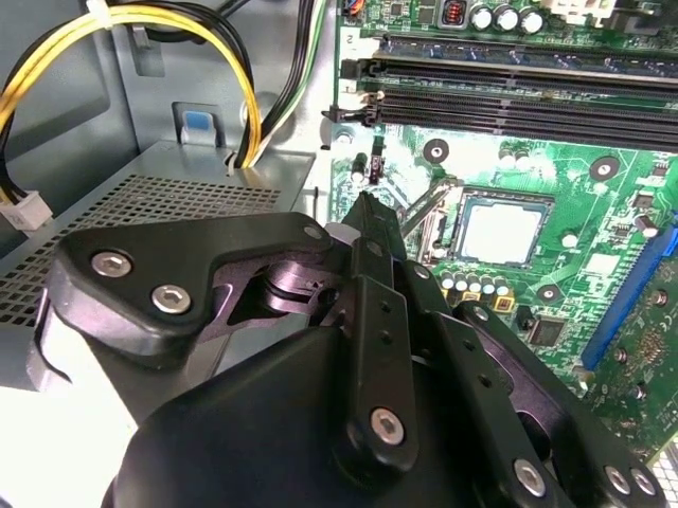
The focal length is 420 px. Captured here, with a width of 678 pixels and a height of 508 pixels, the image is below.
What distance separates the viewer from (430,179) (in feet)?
0.668

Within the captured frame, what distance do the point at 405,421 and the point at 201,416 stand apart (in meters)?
0.032

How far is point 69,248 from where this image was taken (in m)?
0.073

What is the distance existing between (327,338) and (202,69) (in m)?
0.165

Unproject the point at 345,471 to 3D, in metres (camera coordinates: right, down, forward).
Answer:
(0.001, 0.034, 0.064)

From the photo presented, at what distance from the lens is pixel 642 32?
0.449 feet

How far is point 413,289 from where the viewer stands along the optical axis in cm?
11.8

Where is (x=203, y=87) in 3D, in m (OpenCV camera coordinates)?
(-0.066, -0.080, 0.205)

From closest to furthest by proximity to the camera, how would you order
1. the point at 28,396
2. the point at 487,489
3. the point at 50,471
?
the point at 487,489 → the point at 28,396 → the point at 50,471

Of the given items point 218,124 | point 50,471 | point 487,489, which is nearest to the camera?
point 487,489

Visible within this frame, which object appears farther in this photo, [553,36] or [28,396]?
[553,36]

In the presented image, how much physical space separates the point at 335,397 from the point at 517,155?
157 mm

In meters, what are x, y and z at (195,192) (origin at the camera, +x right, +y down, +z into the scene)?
(-0.061, -0.025, 0.180)

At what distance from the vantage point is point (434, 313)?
0.107 metres

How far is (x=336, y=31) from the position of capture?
0.172m

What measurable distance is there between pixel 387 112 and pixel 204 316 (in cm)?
13.7

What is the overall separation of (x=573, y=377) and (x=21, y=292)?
0.293 m

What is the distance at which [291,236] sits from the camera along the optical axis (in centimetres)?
10.8

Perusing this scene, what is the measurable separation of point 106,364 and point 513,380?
9.3cm

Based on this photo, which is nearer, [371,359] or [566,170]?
[371,359]

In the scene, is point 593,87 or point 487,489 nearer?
point 487,489

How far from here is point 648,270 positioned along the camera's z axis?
0.663ft

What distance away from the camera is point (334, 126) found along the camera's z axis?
0.641 ft
